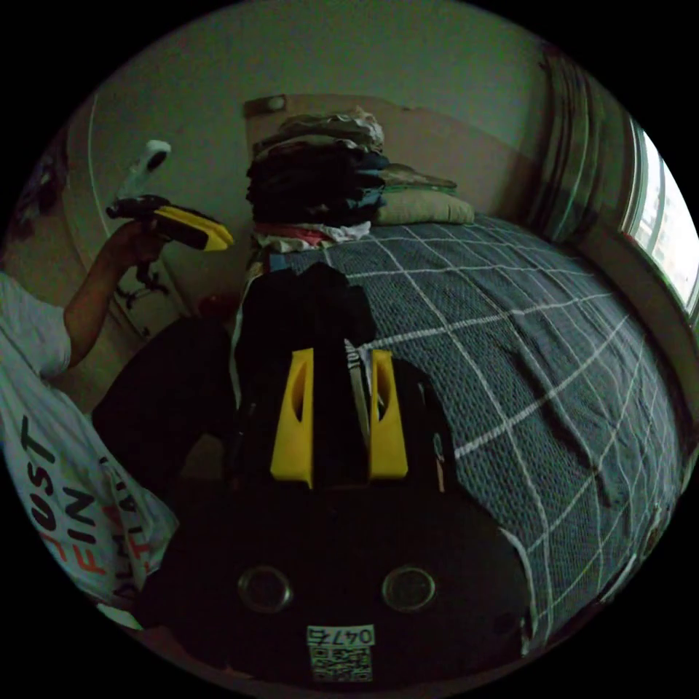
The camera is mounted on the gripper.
**Question:** How far from the surface at <322, 183> is the surface at <513, 408>?
**Answer:** Approx. 27.9 in

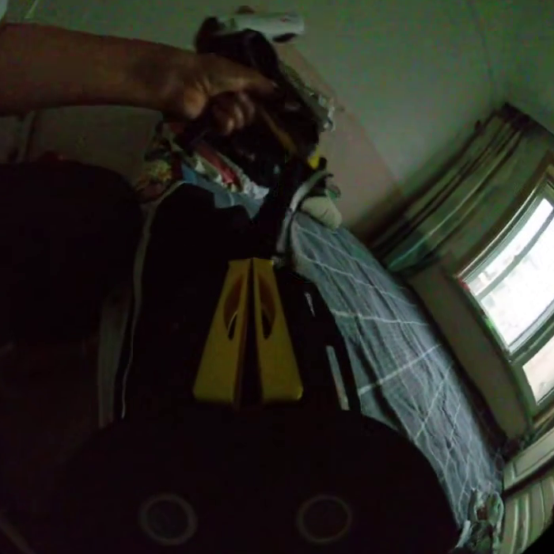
**Question:** How far from the surface at <323, 222> is the surface at <252, 169>?
**Answer:** Approx. 27.3 in

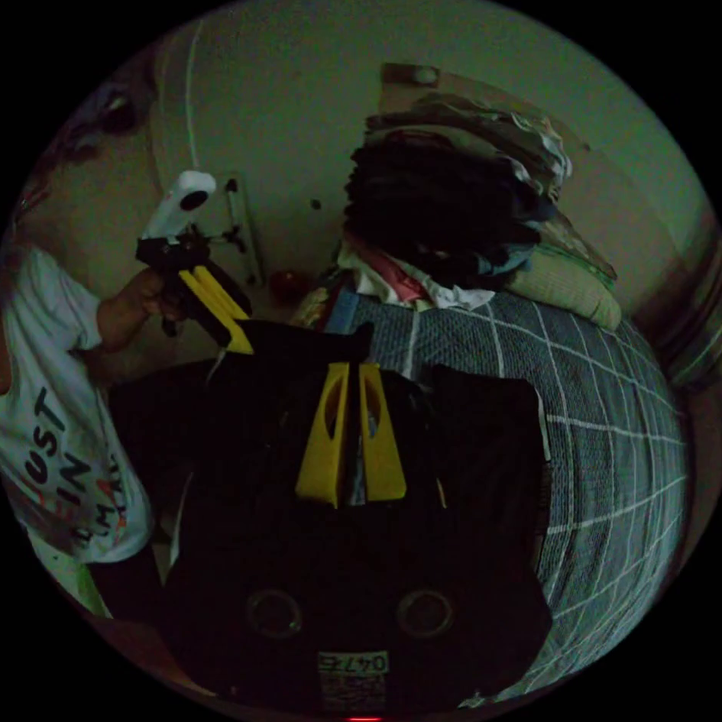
**Question:** How far from the surface at <432, 270> is the surface at <337, 259>?
**Answer:** Approx. 10.1 in

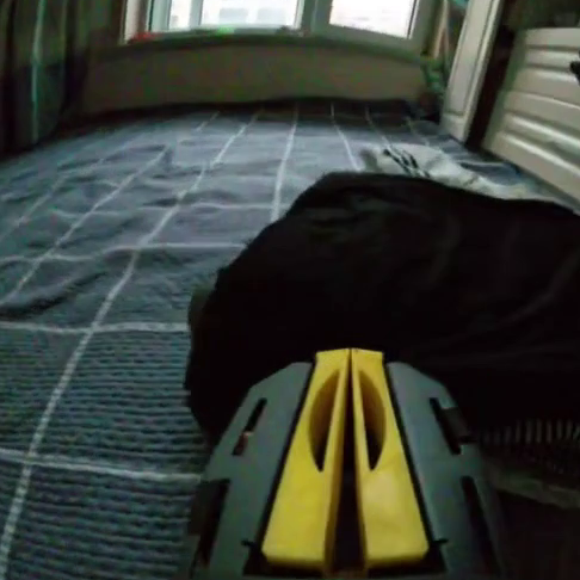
**Question:** How far from the surface at <510, 430> is the surface at <153, 464>?
**Answer:** Approx. 10.9 in

